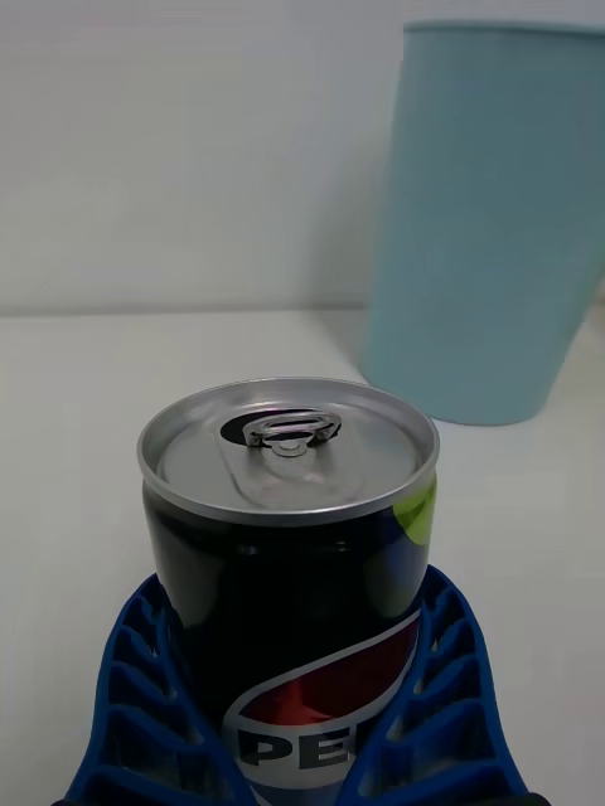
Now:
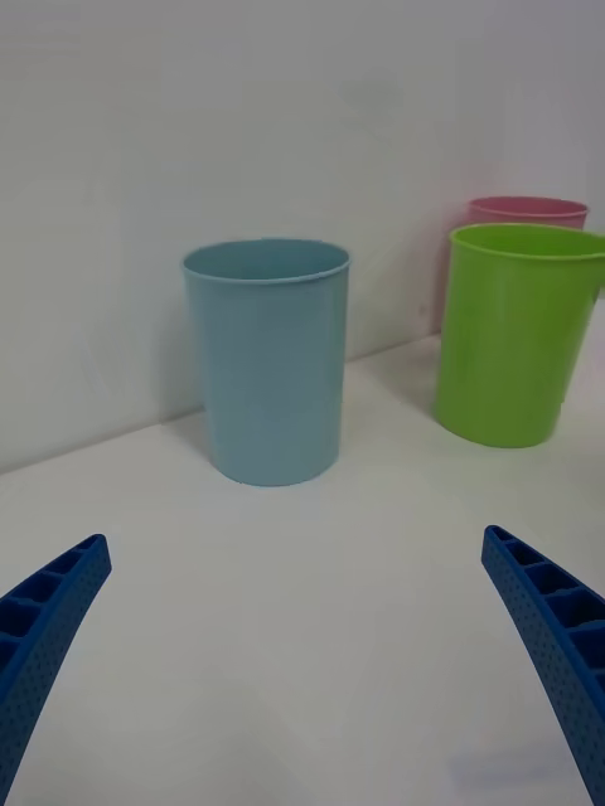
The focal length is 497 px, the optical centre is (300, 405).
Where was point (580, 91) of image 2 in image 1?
out of view
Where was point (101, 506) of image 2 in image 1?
[200, 378]
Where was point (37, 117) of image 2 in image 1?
out of view
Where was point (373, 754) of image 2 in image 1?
out of view
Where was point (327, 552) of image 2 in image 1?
[519, 534]
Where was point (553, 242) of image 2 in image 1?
out of view
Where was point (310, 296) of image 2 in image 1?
out of view
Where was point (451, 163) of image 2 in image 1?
out of view
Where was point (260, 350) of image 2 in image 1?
[503, 173]
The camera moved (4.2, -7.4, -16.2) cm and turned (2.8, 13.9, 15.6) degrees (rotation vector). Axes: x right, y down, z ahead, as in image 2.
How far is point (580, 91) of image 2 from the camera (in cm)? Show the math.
Same point in image 1: out of view, so can't triangulate
Estimated depth: about 77.8 cm
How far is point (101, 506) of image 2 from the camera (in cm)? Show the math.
Same point in image 1: (200, 378)
Lens distortion: small
Corrected for the turn = (200, 378) rotated by (-2.8, -13.9, -15.6) degrees = (66, 448)
Parallax in y = 448 - 506 = -58 px
Pixels from centre = 448 - 405 = 43 px
Depth = (focal length * move down - pixels from centre * move ahead) / parallax = (497 * (-7.4) - 43 * (-16.2)) / (-58) = (-3677.8 - (-696.6)) / (-58) = -2981.2 / (-58) = 51.4 cm
